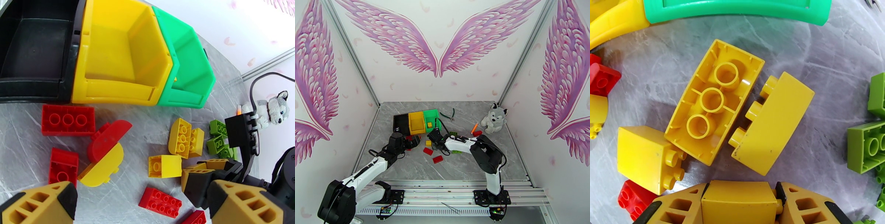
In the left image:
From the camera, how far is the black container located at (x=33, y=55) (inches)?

6.4 in or so.

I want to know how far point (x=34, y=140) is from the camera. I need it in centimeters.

The depth is 14.5 cm.

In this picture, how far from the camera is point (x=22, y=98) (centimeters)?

12.4 cm or so.

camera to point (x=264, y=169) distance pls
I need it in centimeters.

Around 50.1 cm.

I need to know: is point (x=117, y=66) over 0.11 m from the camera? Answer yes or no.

Yes.

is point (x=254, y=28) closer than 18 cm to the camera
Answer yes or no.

No.

